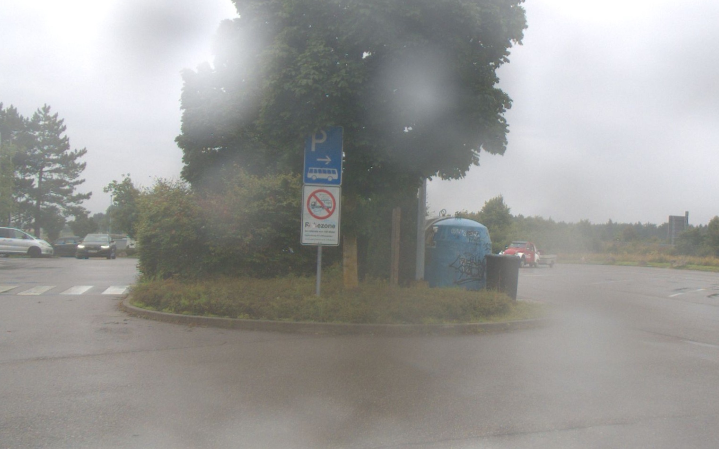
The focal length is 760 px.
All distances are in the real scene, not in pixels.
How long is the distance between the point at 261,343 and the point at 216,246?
20.3ft

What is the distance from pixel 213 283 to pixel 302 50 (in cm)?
435

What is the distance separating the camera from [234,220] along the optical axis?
630 inches

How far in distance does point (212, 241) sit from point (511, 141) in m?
6.92

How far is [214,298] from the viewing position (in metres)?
12.0

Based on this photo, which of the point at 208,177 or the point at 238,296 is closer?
the point at 238,296

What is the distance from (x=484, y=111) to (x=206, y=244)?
684 cm

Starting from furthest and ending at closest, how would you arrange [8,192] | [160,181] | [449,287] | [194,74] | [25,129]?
[25,129], [8,192], [194,74], [160,181], [449,287]

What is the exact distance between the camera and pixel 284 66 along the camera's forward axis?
1175 centimetres

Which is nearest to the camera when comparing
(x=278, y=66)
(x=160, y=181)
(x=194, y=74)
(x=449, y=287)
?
(x=278, y=66)

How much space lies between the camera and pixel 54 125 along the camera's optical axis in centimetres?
6939

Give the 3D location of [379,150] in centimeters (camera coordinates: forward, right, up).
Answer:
(1193, 31, 111)

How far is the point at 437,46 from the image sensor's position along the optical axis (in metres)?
11.3

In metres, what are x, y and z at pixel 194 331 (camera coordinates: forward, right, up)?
(10.76, -2.29, -1.42)

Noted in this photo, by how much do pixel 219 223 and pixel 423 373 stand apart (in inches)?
382

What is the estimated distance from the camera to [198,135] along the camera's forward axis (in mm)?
21634

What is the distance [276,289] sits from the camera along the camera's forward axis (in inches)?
515

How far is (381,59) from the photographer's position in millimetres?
11477

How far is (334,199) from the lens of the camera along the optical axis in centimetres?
1198

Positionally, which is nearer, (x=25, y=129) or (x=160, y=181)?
(x=160, y=181)

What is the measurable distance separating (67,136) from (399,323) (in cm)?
6408

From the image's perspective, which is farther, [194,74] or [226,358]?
[194,74]

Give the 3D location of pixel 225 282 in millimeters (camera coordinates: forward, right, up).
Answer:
(14753, -2549, -1062)
